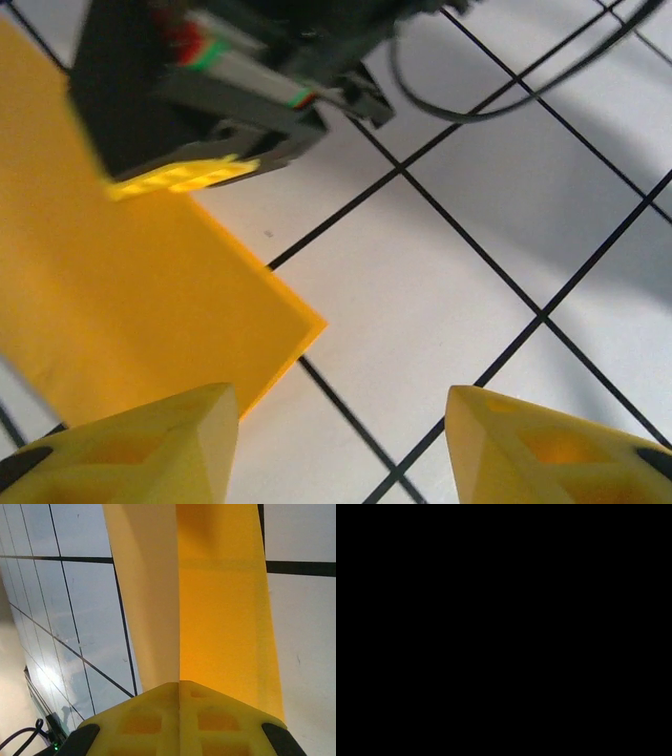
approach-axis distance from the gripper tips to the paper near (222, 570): 23mm.
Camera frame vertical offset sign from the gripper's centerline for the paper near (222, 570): Up.
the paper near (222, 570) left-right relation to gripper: Right.
